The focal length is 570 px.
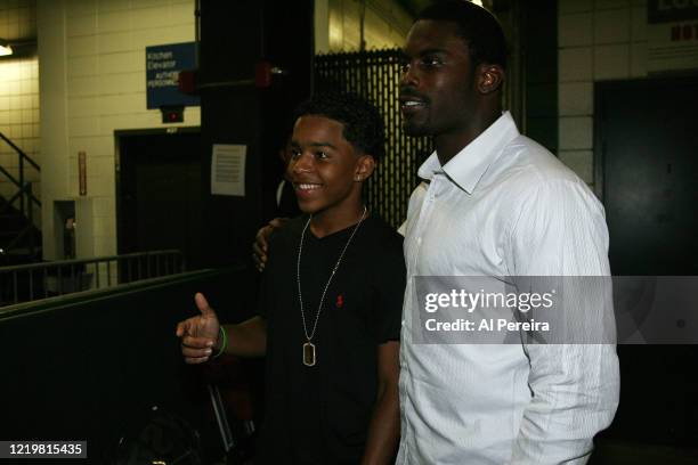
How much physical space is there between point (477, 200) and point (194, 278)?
241 centimetres

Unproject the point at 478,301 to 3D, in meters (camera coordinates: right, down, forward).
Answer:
(0.30, 0.16, 1.33)

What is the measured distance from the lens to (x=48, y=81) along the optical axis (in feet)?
23.7

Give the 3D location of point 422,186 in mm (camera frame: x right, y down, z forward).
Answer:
(236, -148, 1844)

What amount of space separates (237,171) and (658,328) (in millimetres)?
3154

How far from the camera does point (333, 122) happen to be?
6.25 ft

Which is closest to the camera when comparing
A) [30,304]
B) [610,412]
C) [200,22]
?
[610,412]

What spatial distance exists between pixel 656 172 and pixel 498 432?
360 cm

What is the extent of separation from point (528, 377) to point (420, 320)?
0.98ft

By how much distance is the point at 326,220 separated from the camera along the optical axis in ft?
6.32

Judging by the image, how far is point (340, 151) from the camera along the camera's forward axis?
189cm

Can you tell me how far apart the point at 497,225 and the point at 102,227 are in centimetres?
666

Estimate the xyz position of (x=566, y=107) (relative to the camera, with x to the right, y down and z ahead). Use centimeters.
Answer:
(165, -95, 436)

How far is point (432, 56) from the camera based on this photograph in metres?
1.49

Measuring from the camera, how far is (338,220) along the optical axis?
1913 mm

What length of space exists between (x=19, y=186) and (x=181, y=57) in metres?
3.04

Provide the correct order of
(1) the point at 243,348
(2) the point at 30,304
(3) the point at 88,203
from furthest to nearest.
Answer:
1. (3) the point at 88,203
2. (2) the point at 30,304
3. (1) the point at 243,348

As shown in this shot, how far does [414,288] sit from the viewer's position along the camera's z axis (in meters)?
1.49

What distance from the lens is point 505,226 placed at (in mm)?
1256

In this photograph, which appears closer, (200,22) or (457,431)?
(457,431)

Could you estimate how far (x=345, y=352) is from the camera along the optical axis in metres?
1.75

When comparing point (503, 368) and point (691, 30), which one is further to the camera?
point (691, 30)

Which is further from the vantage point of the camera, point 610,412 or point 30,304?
point 30,304
